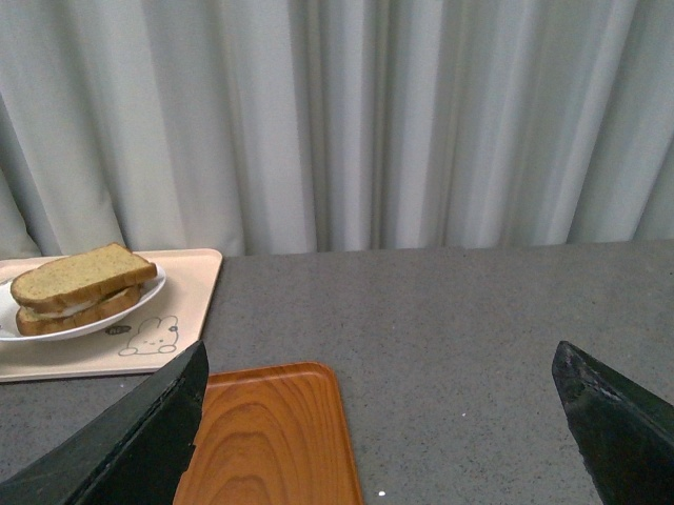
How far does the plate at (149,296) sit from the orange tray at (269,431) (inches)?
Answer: 10.0in
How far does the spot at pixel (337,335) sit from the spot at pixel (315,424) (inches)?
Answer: 5.5in
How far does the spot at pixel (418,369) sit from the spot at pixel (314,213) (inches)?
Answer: 12.8in
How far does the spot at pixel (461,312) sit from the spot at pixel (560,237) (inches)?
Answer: 12.0in
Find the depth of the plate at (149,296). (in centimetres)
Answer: 54.1cm
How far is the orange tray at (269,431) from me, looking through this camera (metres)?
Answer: 0.405m
